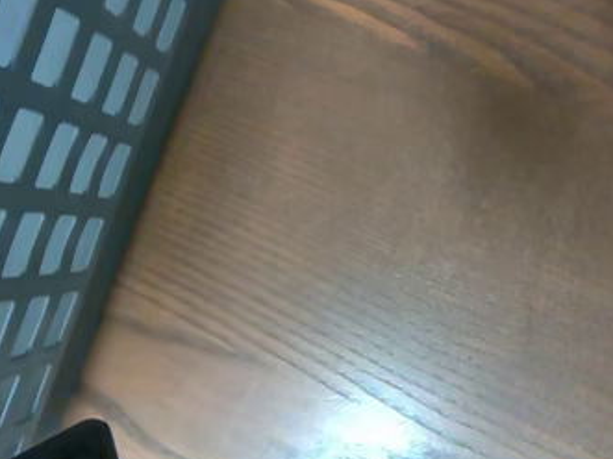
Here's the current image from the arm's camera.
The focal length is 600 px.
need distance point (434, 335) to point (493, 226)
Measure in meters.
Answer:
0.062 meters
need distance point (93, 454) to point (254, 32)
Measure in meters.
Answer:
0.277 meters
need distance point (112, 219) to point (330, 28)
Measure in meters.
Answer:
0.147 meters
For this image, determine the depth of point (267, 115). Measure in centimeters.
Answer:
32.7 centimeters
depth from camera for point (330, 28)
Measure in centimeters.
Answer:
32.1 centimeters
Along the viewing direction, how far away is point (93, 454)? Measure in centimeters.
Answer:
9.4 centimeters
